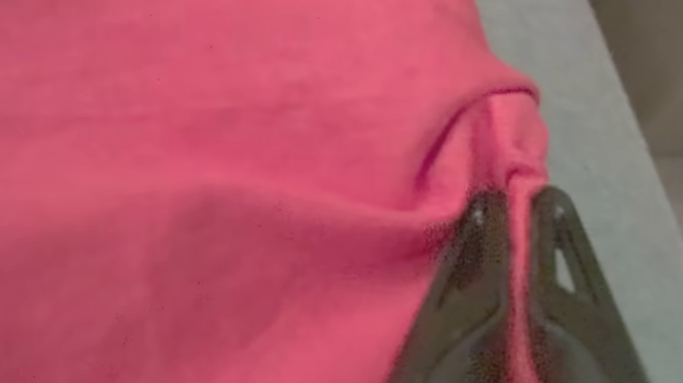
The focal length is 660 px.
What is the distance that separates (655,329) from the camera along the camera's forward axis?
0.527 feet

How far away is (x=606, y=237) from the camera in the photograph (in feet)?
0.555

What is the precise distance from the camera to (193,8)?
0.145 m

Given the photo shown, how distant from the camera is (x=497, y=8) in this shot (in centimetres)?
20.3

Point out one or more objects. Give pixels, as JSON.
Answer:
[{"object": "garment", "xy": [57, 93]}]

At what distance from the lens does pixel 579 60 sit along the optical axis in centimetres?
20.4

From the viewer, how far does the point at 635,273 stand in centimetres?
16.7

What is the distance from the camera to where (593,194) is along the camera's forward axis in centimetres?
17.5
